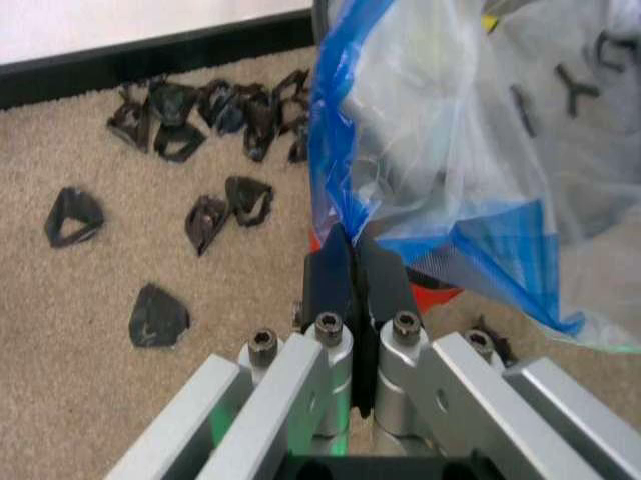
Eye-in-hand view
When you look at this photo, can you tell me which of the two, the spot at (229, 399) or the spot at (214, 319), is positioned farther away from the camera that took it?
the spot at (214, 319)
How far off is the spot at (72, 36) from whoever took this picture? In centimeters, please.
40.8 cm
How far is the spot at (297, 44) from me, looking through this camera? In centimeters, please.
52.7 cm
